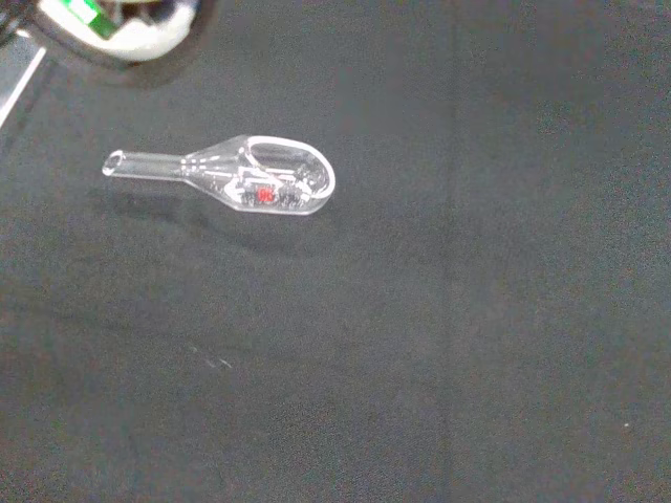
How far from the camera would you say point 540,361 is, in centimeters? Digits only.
30.4
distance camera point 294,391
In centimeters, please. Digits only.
26.8
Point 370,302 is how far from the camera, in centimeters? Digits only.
30.1
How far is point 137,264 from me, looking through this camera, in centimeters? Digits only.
28.5
